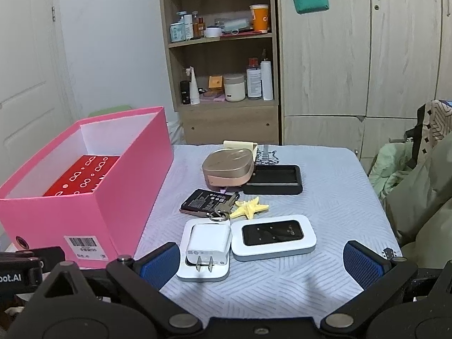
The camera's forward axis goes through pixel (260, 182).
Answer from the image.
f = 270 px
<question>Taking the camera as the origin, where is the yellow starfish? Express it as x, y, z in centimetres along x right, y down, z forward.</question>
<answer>(-1.1, 2.9, 34.3)</answer>
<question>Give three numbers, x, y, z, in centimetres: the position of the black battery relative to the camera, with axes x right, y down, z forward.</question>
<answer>(-8.1, 2.4, 36.5)</answer>
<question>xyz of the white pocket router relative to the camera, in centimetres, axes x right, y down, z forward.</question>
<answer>(1.4, 5.7, 29.4)</answer>
